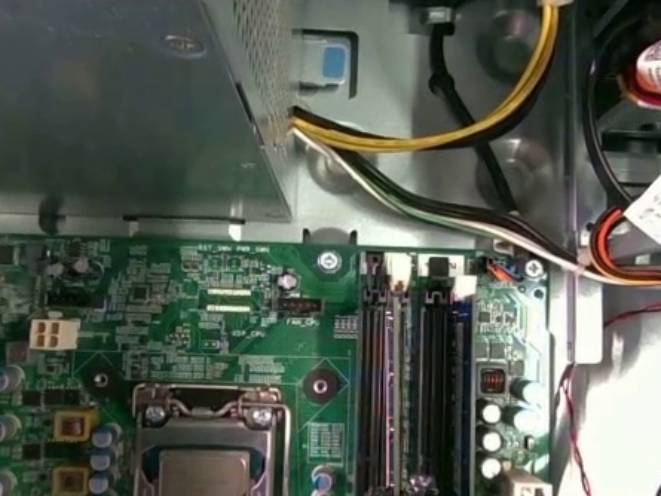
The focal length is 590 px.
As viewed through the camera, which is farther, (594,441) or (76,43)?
(594,441)

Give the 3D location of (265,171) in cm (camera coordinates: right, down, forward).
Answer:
(-1.6, -1.9, 14.8)

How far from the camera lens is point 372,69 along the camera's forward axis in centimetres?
22.9

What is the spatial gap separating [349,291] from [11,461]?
0.422 ft

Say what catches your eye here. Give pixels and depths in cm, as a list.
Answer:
- grey power supply (66, 97): 10.4 cm
- green motherboard (259, 321): 20.5 cm

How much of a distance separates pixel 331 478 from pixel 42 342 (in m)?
0.107

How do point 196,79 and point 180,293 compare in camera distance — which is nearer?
point 196,79

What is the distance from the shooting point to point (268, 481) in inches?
7.61

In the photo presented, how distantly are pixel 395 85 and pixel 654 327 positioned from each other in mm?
136

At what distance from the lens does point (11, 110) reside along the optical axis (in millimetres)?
113

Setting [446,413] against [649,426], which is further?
[649,426]

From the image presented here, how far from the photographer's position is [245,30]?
0.339 feet

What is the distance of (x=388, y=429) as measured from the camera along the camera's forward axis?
0.634 feet

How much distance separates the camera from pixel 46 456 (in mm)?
198

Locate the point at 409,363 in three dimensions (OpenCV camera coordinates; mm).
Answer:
(27, 39, 198)

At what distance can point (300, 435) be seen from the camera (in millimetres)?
199

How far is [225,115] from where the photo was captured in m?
0.110

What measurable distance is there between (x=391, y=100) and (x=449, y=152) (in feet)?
0.098
